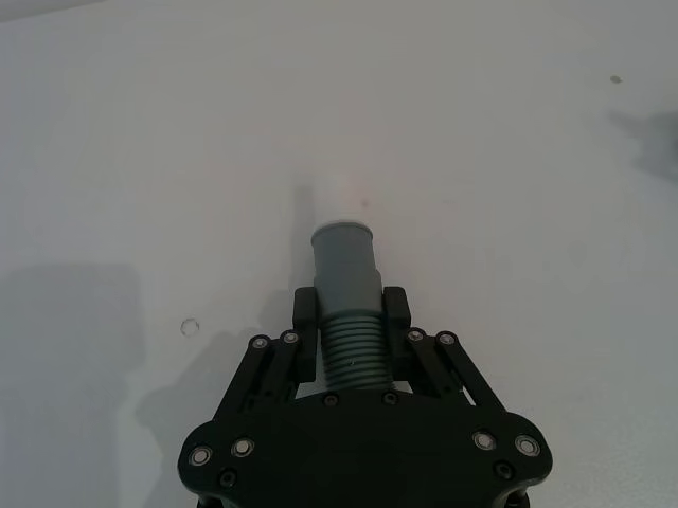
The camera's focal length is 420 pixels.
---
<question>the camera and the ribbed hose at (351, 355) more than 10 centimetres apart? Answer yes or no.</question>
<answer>Yes</answer>
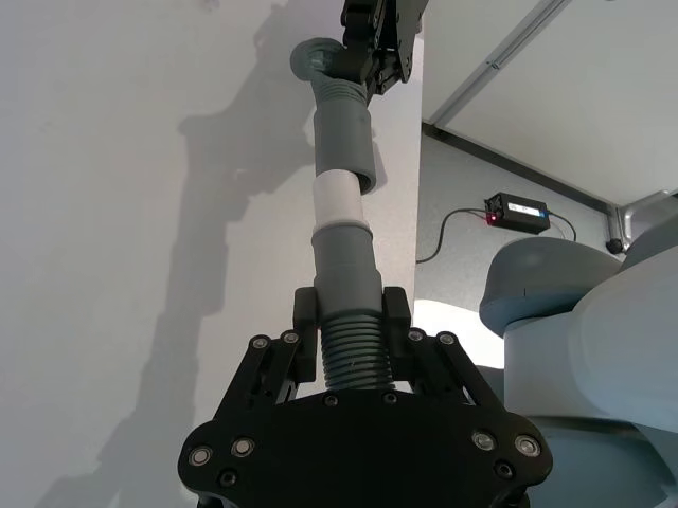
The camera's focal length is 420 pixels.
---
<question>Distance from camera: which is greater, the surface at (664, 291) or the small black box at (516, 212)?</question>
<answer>the small black box at (516, 212)</answer>
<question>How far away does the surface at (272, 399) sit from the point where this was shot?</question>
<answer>Approximately 13.9 centimetres.</answer>
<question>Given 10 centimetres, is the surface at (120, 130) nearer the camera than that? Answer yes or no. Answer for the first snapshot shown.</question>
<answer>No</answer>
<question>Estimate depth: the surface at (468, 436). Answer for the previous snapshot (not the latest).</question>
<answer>Close to 10.2 centimetres.</answer>
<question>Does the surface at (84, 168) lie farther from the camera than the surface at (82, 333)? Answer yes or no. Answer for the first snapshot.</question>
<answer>Yes</answer>
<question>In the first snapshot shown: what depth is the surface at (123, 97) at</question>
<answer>Roughly 22.1 centimetres.</answer>
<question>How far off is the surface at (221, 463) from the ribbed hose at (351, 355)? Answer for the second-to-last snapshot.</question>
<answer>About 6.2 centimetres.</answer>
